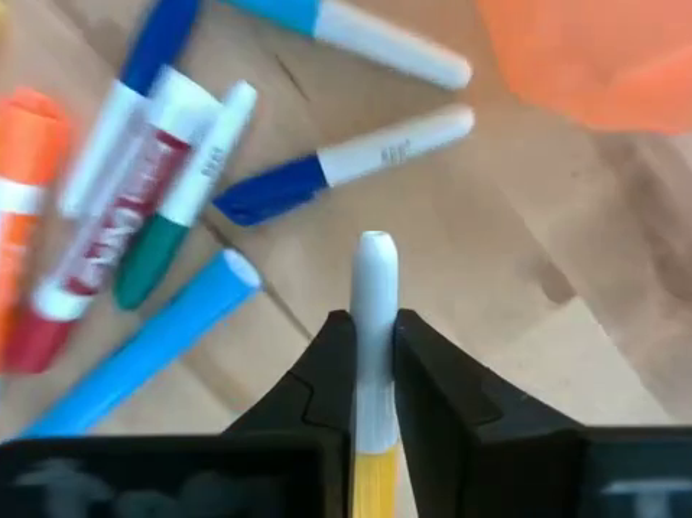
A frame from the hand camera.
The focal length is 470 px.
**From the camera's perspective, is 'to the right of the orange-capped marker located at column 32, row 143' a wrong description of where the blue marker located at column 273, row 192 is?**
no

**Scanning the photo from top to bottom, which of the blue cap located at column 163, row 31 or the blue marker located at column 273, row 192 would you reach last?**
the blue marker

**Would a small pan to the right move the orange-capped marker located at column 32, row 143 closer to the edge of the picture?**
yes

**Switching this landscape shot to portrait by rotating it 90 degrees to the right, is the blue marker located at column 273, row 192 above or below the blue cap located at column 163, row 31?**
below

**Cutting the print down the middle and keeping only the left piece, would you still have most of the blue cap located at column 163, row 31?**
yes

